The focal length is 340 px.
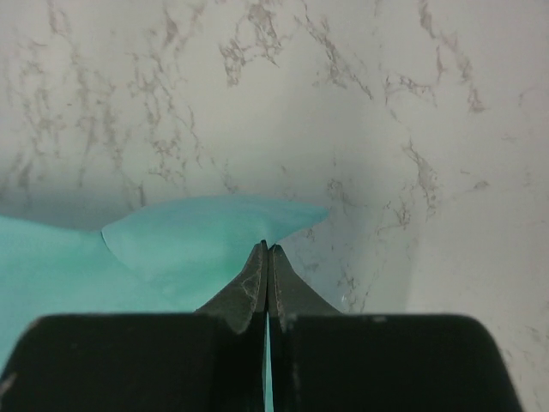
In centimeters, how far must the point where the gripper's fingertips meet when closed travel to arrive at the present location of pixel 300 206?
17.0

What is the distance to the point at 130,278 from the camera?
0.270 metres

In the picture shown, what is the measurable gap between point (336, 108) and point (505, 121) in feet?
0.503

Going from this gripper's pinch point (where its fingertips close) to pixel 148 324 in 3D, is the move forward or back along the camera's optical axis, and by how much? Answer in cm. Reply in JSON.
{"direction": "back", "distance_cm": 11.5}

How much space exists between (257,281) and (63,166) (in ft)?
1.186

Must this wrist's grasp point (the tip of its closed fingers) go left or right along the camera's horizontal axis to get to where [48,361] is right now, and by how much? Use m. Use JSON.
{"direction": "left", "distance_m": 0.019}

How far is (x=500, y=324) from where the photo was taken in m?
0.291

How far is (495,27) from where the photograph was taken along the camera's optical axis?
311 mm

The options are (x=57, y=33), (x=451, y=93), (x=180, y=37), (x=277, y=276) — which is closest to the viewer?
(x=277, y=276)

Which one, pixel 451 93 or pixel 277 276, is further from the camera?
pixel 451 93

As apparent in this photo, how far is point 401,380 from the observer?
0.098ft

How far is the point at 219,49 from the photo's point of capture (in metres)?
0.353

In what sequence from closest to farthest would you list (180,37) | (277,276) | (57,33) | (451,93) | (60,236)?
1. (277,276)
2. (60,236)
3. (451,93)
4. (180,37)
5. (57,33)

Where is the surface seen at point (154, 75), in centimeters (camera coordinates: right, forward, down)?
(-12.8, 36.3, -14.2)

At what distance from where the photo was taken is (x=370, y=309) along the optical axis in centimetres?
30.9

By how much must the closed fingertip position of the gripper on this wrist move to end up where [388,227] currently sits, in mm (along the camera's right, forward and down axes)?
(109, 163, -1)

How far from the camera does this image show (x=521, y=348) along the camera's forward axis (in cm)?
28.7

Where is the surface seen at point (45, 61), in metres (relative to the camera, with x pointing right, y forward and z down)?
(-0.264, 0.386, -0.169)

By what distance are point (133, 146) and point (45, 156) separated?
0.108 m

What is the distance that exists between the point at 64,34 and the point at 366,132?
36.1cm

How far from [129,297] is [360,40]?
12.56 inches

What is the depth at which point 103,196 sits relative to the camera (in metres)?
0.360

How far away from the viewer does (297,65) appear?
338mm

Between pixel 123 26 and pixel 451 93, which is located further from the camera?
pixel 123 26

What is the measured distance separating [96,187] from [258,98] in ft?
0.655

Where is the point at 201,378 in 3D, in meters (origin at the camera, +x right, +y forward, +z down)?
(-0.007, 0.032, 0.016)

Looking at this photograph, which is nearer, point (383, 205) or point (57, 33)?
point (383, 205)
